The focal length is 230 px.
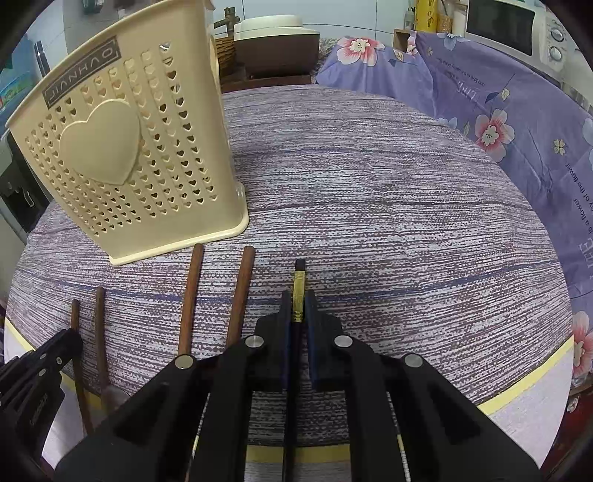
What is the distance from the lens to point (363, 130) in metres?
0.257

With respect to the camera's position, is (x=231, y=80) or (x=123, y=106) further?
(x=231, y=80)

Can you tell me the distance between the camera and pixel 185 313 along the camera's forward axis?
4.92 inches

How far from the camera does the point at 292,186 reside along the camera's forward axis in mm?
194

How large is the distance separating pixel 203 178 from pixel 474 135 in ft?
2.324

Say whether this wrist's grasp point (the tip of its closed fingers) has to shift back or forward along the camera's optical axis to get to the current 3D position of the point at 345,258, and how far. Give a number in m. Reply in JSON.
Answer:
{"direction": "forward", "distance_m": 0.019}

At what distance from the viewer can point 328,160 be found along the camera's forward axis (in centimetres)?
21.6

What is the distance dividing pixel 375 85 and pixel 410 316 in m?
0.618

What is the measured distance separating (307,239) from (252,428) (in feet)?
0.411

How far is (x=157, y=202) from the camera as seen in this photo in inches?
4.91

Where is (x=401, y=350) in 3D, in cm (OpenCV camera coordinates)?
(5.9, 6.3, 10.8)

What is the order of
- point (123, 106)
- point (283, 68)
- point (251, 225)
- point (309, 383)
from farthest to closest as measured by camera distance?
1. point (283, 68)
2. point (251, 225)
3. point (309, 383)
4. point (123, 106)

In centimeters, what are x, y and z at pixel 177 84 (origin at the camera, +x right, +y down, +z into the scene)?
(-5.3, -6.9, 7.4)

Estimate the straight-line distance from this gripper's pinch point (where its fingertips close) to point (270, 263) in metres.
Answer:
0.034

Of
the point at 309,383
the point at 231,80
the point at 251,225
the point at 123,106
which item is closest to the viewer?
the point at 123,106

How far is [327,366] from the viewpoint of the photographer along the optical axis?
67mm

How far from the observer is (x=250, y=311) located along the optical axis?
129 mm

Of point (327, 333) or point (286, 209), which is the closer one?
point (327, 333)

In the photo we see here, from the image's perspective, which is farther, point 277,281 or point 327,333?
point 277,281

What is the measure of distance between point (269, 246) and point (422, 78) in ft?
2.535

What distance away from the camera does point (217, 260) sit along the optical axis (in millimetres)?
151

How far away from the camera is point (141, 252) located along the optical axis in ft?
0.500

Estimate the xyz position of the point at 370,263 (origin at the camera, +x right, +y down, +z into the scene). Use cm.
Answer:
(4.9, 1.6, 14.5)

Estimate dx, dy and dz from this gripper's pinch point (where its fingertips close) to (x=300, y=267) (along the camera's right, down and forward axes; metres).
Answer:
(0.001, -0.019, 0.013)

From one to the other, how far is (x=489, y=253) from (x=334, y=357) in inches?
6.27

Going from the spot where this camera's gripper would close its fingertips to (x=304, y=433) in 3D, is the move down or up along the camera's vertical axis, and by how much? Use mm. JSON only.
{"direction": "down", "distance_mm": 62}

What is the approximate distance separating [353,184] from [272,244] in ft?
0.301
